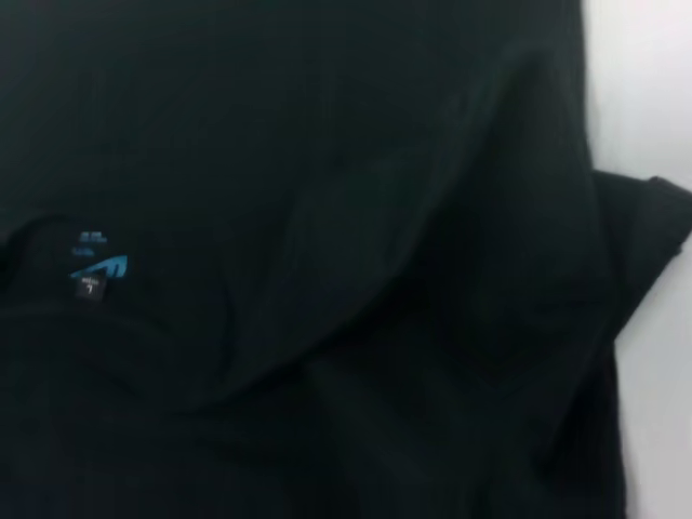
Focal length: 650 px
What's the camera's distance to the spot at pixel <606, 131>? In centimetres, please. 25.6 centimetres
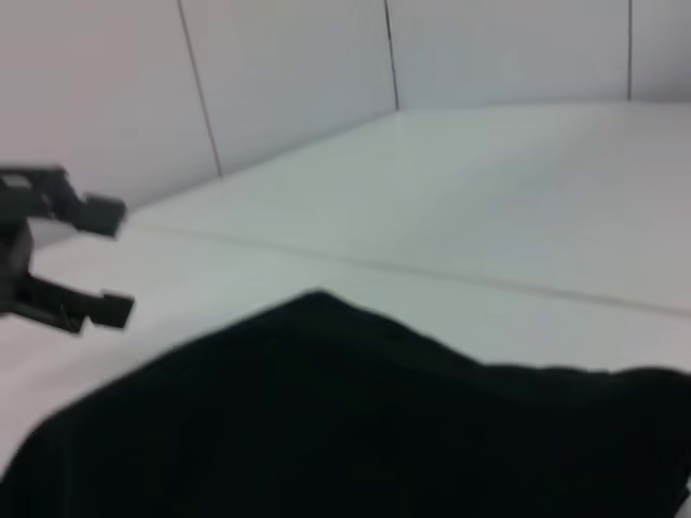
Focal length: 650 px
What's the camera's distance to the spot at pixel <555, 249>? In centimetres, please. 48.8 centimetres
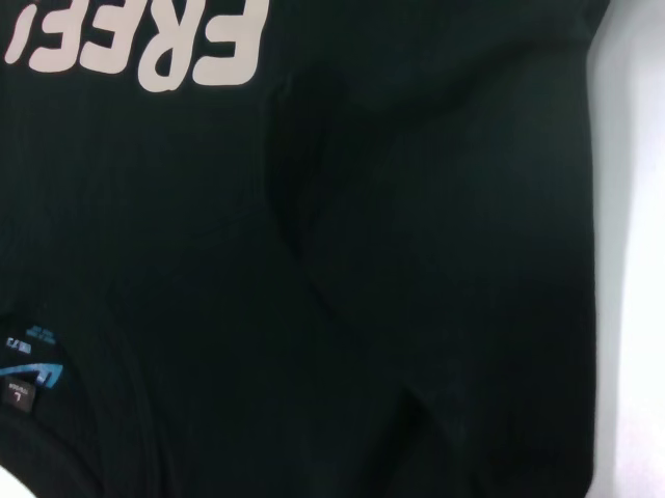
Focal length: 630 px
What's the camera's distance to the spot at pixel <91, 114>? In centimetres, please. 31.2 centimetres
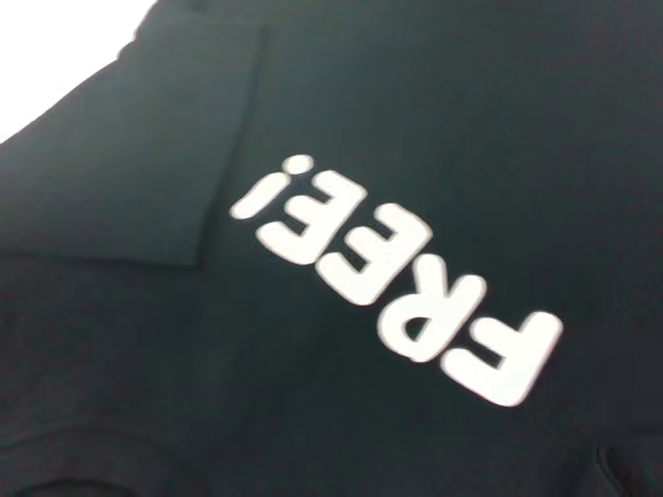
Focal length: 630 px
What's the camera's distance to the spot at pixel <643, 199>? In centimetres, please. 29.5 centimetres
